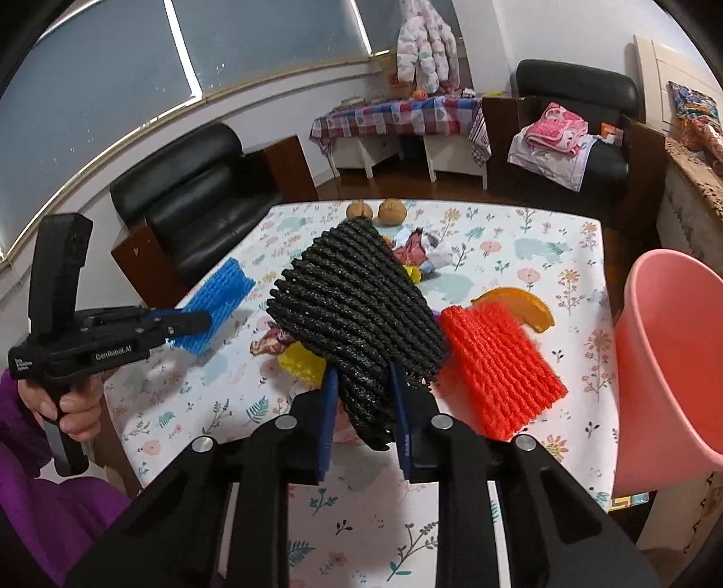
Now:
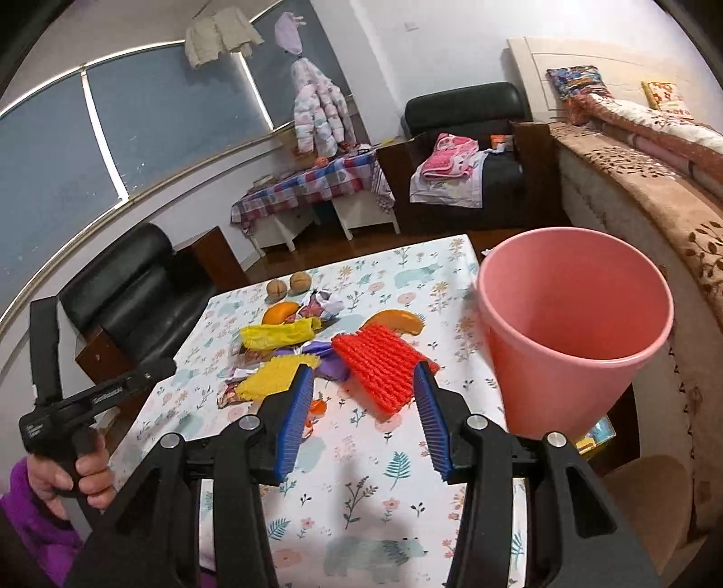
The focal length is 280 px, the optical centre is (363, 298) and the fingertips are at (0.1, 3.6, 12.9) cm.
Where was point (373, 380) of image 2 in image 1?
[489, 390]
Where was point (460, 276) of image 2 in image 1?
[595, 272]
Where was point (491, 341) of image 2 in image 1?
[621, 375]
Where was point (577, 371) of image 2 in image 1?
[693, 455]
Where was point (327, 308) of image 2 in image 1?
[432, 258]
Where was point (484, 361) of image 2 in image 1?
[614, 402]
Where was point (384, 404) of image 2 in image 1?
[493, 428]
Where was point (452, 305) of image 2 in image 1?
[584, 307]
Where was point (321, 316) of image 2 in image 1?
[421, 267]
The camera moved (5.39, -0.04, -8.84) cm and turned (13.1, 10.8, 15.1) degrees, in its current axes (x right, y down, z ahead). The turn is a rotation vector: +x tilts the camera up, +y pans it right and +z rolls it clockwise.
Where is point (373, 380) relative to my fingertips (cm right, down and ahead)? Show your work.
Same point in image 1: (489, 390)
Lens distortion: too large to triangulate
Depth ≈ 23.1 cm
Right of the camera ≈ 0.9 cm
Down from the camera ≈ 7.0 cm
From the fingertips = (right, down, depth) − fingertips = (0.9, 7.0, 23.1) − (0.1, 3.6, 12.9) = (0.8, 3.4, 10.2) cm
Between the fingers? no
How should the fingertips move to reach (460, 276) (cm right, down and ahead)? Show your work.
Same point in image 1: (595, 272)
Lens distortion: too large to triangulate
Depth ≈ 33.0 cm
Right of the camera ≈ 12.1 cm
Down from the camera ≈ -2.7 cm
From the fingertips = (right, down, depth) − fingertips = (12.1, -2.7, 33.0) − (0.1, 3.6, 12.9) = (12.0, -6.3, 20.1) cm
Between the fingers? no
